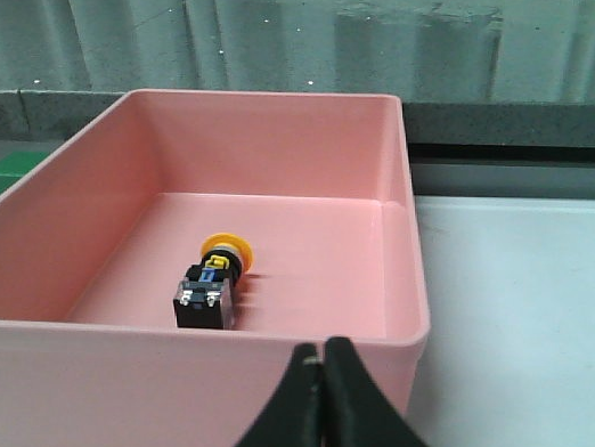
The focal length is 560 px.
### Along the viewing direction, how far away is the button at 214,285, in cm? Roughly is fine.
35 cm

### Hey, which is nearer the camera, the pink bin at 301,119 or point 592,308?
Point 592,308

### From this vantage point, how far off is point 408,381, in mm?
228 mm

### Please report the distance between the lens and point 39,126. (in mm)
545 mm

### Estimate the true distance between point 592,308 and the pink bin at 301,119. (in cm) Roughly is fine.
28 cm

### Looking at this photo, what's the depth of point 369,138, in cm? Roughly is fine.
50 cm

